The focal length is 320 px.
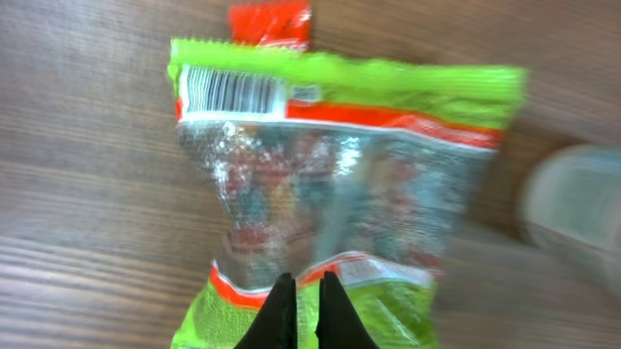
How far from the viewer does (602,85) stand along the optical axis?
17.6cm

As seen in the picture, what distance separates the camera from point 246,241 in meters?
0.164

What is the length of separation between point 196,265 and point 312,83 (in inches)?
4.34

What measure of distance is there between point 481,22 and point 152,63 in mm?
161

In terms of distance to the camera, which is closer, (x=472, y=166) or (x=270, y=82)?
(x=270, y=82)

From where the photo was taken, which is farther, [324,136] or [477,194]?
[477,194]

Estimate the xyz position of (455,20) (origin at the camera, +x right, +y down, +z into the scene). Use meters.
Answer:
(0.072, -0.077, 0.159)

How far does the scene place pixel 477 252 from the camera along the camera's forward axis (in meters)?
0.188

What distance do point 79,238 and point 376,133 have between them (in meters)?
0.154

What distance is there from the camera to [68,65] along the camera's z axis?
143 millimetres

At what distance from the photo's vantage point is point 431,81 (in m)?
0.153

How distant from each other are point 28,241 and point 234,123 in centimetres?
11.9

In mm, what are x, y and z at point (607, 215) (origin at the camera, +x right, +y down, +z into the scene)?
(124, 17, 132)

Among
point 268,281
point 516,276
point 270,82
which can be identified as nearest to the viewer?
point 270,82

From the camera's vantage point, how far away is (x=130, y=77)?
14.7 cm

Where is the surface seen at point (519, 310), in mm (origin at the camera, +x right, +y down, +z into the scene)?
(132, 86, 201)

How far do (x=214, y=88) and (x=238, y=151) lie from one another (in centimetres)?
2.9

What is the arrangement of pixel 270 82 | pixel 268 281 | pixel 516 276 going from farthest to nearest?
pixel 516 276 > pixel 268 281 > pixel 270 82

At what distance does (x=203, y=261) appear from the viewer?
0.169 m

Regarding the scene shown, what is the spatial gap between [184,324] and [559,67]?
0.245m

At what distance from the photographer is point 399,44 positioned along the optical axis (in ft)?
0.519

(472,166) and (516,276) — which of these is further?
(516,276)

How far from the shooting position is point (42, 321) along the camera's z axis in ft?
0.542
